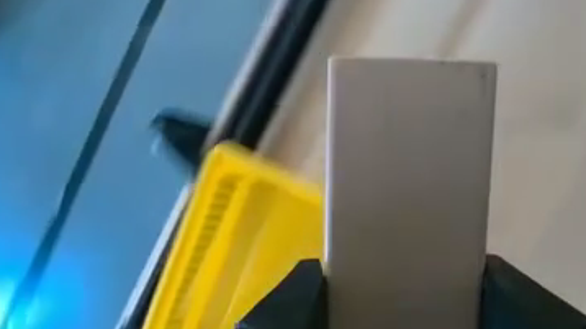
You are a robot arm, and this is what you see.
Of the tan wooden block at (x=413, y=207) and the yellow bin at (x=215, y=272), which sits deeper in the scene?
The yellow bin.

Tell me the distance between the yellow bin at (x=215, y=272) and the tan wooden block at (x=413, y=207).
277 mm.

What's nearer the camera in this picture, the surface at (x=9, y=120) or the surface at (x=428, y=311)?
The surface at (x=428, y=311).

What is the Euclidean distance between the surface at (x=9, y=120) and the surface at (x=380, y=265)?
2495 mm.

ok so the surface at (x=380, y=265) and the surface at (x=141, y=18), which one is further away from the camera in this shot
The surface at (x=141, y=18).

is the surface at (x=472, y=283) closer than 200 mm to the camera
Yes.

Can you estimate how far the surface at (x=428, y=311) is from the surface at (x=92, y=172)?
1968 mm.

